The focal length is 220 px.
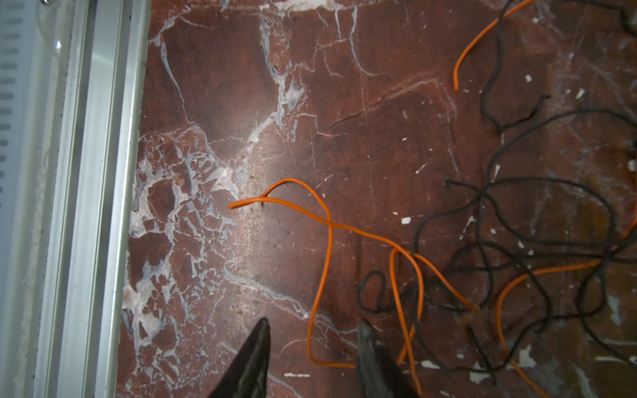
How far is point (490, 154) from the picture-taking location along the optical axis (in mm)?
123

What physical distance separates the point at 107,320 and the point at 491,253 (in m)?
0.242

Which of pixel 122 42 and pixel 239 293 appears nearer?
pixel 239 293

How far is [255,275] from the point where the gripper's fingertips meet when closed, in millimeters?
55

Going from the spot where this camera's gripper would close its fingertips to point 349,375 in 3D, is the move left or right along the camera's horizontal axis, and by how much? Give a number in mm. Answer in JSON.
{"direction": "right", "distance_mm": 23}

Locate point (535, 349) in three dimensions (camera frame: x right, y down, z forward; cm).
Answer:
(11.6, 7.2, 11.5)

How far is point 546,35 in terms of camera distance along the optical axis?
122 millimetres

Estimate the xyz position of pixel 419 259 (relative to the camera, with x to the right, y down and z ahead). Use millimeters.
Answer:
(61, 31, 126)

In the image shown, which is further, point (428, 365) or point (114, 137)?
point (114, 137)

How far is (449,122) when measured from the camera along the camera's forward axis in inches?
5.00

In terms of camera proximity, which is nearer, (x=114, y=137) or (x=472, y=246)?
(x=472, y=246)

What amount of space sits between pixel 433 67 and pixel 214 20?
14.4 cm

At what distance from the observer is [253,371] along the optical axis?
0.067 meters

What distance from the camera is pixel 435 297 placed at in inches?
4.86

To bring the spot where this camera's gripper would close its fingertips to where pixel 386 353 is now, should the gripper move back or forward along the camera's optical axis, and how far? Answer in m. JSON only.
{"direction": "back", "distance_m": 0.023}

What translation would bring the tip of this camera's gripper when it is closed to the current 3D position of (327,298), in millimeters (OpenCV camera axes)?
(11, 3, 37)

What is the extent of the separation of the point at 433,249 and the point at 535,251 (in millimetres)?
50

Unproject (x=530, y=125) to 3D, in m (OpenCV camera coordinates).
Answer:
(0.119, -0.038, 0.121)

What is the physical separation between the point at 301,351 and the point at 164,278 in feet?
0.324

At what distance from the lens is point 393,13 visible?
0.134 m

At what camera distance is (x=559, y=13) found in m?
0.122

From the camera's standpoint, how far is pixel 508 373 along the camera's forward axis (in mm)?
117

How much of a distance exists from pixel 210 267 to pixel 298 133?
97 mm

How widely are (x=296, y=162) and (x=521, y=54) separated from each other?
13.7 centimetres

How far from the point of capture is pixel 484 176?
0.123 m
